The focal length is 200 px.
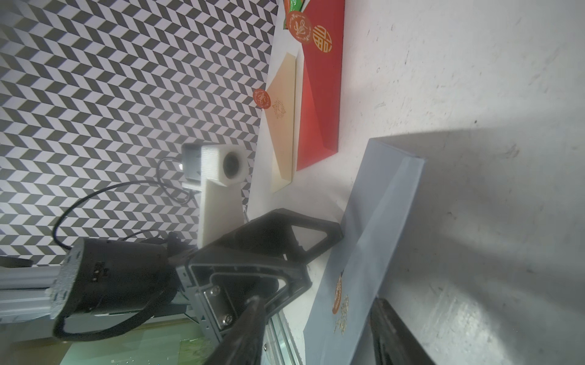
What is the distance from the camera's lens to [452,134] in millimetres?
112

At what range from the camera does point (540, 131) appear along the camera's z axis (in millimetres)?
82

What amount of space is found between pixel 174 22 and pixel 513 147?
0.651 meters

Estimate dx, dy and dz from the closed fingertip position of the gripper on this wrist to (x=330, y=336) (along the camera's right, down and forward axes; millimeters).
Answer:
(17, 53, 60)

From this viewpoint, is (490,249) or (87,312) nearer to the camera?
(490,249)

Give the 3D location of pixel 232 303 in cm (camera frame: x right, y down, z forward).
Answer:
(-5.3, 7.5, 14.5)

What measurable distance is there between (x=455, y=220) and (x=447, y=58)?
0.087 meters

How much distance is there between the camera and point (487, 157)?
9.7 cm

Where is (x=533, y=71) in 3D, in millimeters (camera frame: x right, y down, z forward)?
(95, -48, 86)

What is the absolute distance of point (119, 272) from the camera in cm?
16.9

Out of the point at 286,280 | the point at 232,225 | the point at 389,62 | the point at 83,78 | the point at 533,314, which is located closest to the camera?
the point at 533,314

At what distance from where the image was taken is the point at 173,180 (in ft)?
1.811

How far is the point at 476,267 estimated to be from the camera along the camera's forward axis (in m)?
0.096

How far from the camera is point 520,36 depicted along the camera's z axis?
0.297 ft

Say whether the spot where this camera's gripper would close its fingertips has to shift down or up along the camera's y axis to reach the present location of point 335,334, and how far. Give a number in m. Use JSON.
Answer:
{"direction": "down", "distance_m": 0.045}

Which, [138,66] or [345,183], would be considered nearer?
[345,183]

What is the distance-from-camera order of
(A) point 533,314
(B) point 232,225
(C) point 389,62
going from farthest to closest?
(B) point 232,225 > (C) point 389,62 > (A) point 533,314

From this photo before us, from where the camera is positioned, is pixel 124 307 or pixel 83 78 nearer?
pixel 124 307

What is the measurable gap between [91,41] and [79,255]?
1.640 ft

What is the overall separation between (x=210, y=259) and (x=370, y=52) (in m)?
0.202

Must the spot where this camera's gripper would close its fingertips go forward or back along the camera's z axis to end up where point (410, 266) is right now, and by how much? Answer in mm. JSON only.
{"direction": "forward", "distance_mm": 31}

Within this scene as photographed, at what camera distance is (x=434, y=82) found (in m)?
0.124

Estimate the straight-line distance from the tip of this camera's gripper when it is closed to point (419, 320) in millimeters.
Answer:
71

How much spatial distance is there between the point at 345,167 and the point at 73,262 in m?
0.229

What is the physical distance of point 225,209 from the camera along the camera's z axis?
0.176 metres

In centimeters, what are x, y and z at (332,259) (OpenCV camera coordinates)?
(2.4, 6.1, 19.3)

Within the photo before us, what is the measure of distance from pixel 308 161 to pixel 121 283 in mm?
212
